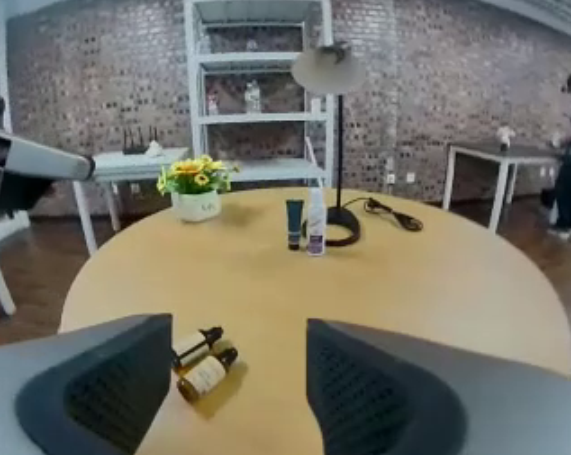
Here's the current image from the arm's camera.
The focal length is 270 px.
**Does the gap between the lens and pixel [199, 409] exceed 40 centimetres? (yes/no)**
no

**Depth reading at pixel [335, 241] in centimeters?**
62.1

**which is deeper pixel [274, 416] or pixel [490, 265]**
pixel [490, 265]

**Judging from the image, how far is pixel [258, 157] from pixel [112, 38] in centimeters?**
186.1

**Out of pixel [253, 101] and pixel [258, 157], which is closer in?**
pixel [253, 101]

